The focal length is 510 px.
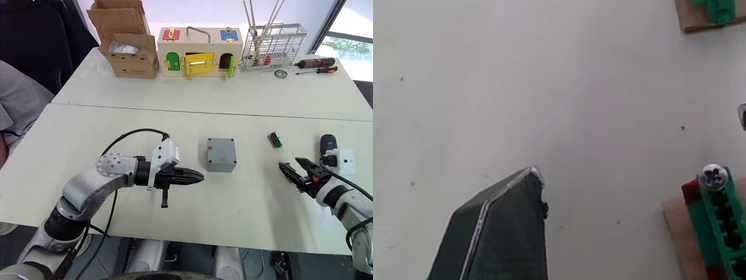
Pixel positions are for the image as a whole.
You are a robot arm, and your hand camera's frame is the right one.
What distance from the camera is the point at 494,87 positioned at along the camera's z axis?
0.155 metres

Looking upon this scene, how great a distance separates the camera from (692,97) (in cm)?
13.5

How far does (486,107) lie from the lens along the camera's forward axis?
5.99 inches

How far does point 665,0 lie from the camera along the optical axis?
0.150 meters

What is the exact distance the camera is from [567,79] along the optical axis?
0.478ft

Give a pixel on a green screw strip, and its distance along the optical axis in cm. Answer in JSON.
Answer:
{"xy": [738, 256], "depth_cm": 10.2}

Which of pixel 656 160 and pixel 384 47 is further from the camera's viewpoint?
pixel 384 47

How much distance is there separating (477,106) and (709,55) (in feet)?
0.227

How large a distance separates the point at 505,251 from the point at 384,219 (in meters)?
0.072

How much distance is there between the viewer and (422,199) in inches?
5.72

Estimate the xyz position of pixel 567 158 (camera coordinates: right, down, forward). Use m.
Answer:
(0.002, 0.005, 0.133)

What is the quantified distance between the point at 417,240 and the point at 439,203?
11 mm

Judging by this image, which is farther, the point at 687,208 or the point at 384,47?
the point at 384,47

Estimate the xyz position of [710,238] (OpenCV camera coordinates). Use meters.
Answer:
(0.033, 0.022, 0.110)

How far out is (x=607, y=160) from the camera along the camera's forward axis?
0.426 ft

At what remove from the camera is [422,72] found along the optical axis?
0.557 feet

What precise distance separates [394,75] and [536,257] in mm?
93

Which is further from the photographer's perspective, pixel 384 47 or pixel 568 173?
pixel 384 47
